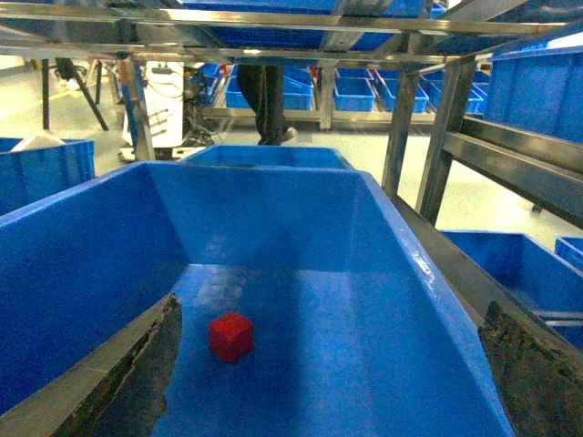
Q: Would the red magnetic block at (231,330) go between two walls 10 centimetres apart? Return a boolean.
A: True
